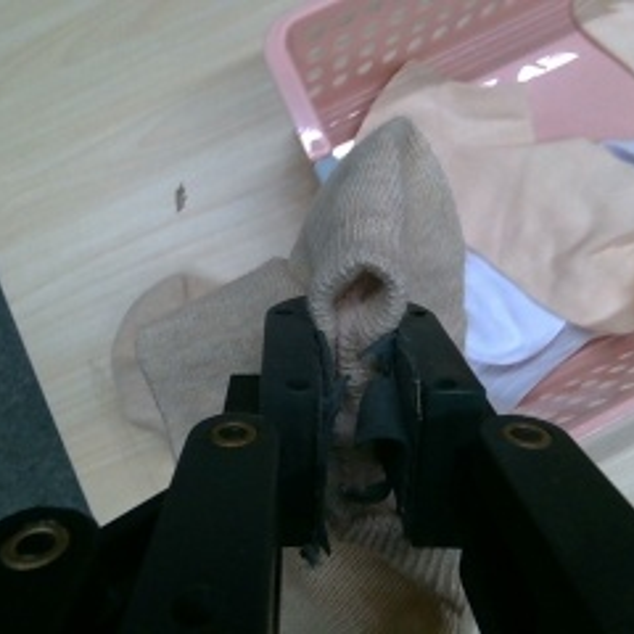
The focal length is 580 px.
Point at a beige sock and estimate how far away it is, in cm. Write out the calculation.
Location: (577, 225)
Opposite edges: (483, 254), (557, 142)
Size in pixels = sqrt((557 - 483)**2 + (254 - 142)**2) = 134 px
Physical size ~ 7.2 cm
Distance = focal length * physical size / size in pixels = 580 * 7.2 / 134 = 31.2 cm
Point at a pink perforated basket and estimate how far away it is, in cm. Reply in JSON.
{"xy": [344, 43], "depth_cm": 27.7}
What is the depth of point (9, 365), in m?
0.949
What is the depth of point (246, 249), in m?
0.318
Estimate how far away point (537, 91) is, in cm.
32.2
